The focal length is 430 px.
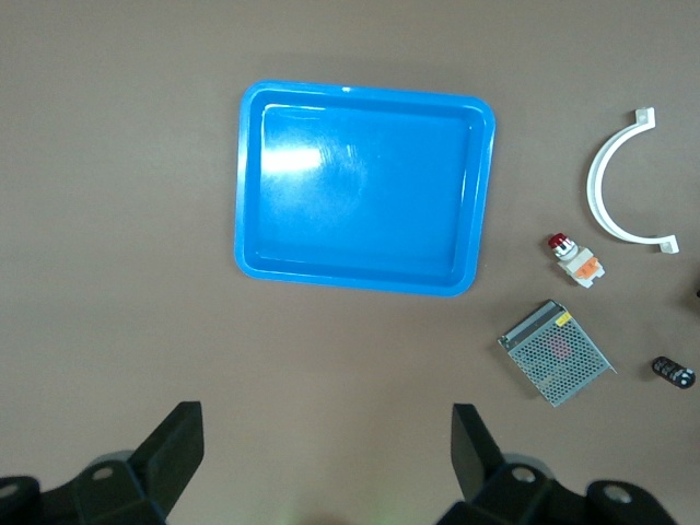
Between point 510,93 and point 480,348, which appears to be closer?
point 510,93

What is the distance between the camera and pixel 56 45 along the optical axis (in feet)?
1.884

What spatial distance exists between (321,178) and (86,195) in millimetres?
341

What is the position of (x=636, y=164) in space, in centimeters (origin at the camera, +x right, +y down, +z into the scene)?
(38.7, -14.1, 57.6)

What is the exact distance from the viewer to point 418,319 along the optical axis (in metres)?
0.624

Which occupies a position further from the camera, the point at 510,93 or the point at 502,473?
the point at 510,93

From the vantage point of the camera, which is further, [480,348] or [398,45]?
[480,348]

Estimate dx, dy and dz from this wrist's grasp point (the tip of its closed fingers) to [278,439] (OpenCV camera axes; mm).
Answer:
(-108, 209, 501)

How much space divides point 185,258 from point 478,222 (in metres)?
0.420

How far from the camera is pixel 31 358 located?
65.5cm

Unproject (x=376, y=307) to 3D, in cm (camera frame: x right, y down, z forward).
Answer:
(3.4, 6.0, 62.3)

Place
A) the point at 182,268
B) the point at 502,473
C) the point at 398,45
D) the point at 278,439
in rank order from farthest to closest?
the point at 278,439
the point at 182,268
the point at 398,45
the point at 502,473

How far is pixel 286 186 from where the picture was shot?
23.45 inches

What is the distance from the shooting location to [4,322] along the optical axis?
64.6 cm

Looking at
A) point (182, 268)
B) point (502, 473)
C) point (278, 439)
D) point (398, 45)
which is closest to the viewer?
point (502, 473)

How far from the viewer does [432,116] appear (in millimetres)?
573

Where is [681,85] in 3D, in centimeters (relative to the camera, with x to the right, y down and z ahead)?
(43.5, -24.0, 55.7)

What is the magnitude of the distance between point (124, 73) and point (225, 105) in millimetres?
146

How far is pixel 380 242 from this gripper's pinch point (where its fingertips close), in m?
0.454

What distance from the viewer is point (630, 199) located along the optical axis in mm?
584

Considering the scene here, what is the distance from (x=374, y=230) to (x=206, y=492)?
0.507 metres

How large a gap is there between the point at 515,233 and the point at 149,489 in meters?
0.574

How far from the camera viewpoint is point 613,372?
2.063 feet

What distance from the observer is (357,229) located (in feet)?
1.980

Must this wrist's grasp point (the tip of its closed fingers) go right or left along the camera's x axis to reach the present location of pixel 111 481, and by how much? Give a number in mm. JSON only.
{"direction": "left", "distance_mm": 48}

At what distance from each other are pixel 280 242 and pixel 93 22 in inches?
15.21

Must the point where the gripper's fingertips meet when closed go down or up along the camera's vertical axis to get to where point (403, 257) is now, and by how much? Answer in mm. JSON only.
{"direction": "up", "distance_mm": 76}
